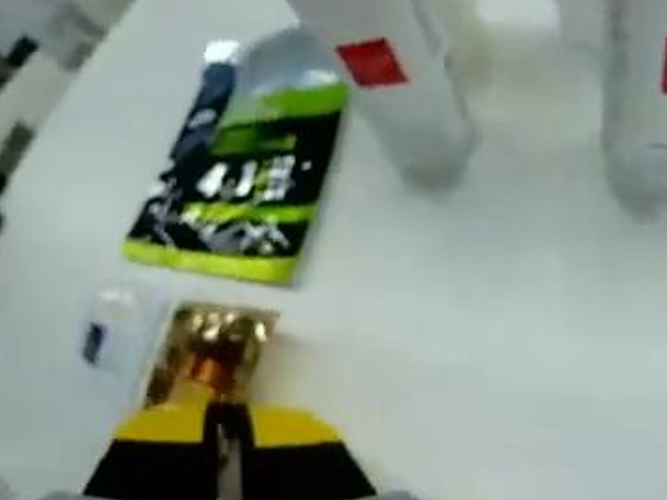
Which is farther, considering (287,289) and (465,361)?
(287,289)

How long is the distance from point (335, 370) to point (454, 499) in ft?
0.263

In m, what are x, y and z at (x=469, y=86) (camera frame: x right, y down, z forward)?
(0.083, -0.090, 0.205)

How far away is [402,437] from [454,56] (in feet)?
0.689

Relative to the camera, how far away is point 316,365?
0.180 m

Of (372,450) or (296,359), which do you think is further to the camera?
(296,359)

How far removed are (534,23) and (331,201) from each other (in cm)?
17.8

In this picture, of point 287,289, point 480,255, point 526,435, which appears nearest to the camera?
point 526,435

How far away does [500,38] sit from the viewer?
0.207 m

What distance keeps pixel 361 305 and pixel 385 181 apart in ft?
0.220

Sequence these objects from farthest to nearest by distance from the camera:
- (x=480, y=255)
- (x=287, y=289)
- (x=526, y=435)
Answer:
(x=287, y=289)
(x=480, y=255)
(x=526, y=435)

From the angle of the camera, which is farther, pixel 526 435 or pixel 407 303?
pixel 407 303

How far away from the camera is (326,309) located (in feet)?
0.625

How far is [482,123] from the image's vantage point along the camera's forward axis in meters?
0.192

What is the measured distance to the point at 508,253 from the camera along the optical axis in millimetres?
160

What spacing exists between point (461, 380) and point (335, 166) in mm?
137

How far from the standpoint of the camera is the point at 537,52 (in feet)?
0.623

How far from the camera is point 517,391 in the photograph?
136 mm

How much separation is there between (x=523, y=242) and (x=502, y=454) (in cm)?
8.6

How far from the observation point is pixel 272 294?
0.684 feet

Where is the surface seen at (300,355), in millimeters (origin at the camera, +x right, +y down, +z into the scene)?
(-15, 51, 186)

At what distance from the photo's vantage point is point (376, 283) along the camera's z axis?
18.5 centimetres

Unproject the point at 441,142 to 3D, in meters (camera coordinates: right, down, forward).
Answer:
(0.054, -0.051, 0.183)
